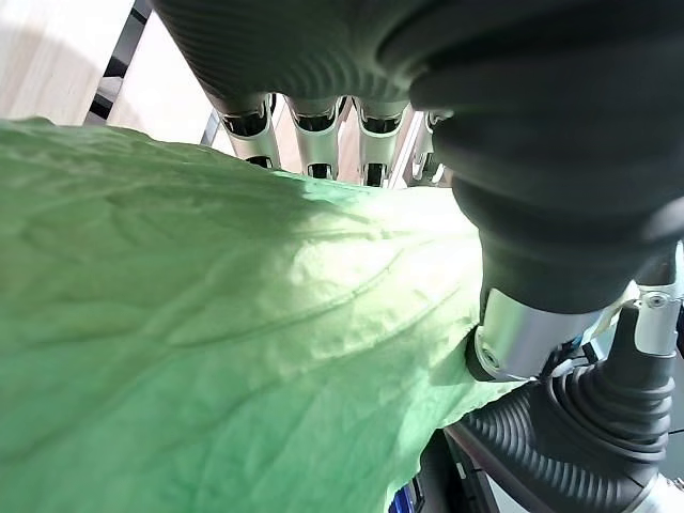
**Which of point (x=172, y=328) and point (x=174, y=107) is the camera farther from?**
Point (x=174, y=107)

**Please estimate how far point (x=558, y=305) lies from point (x=174, y=107).**
About 33.6 centimetres

**What distance is point (x=558, y=305) from the camera at?**
About 7.8 centimetres

**dist point (x=296, y=406) to point (x=552, y=231)?**
About 6.5 centimetres

**Depth of point (x=552, y=231) from the viewer?**
About 6.4 centimetres

**Compute the depth of point (x=591, y=283) in camera coordinates.**
About 7.2 centimetres

**How far into the scene is point (x=18, y=353), counting from the camera?**
About 6.0 centimetres

**What's the range from the camera to point (x=296, y=406)?**
About 7.7 centimetres

